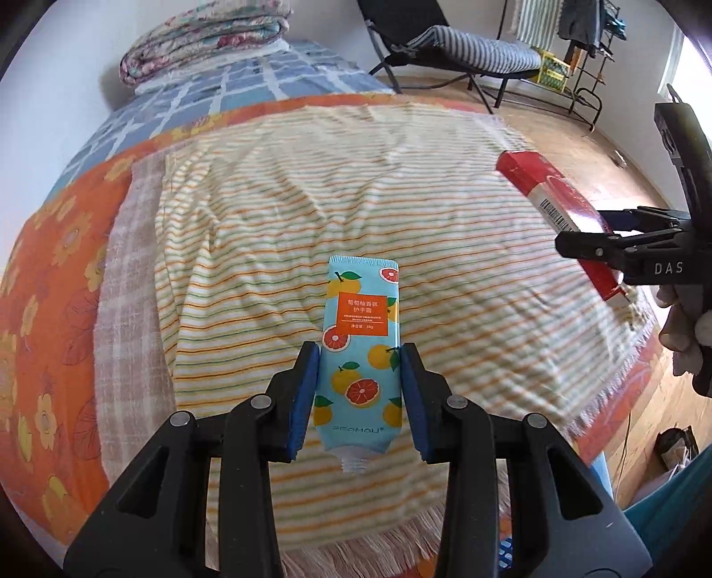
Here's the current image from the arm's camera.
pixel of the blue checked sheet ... (249, 84)
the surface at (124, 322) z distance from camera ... 16.9 cm
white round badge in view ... no
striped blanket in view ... yes
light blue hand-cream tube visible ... yes
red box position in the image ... (561, 205)
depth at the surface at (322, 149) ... 29.0 cm
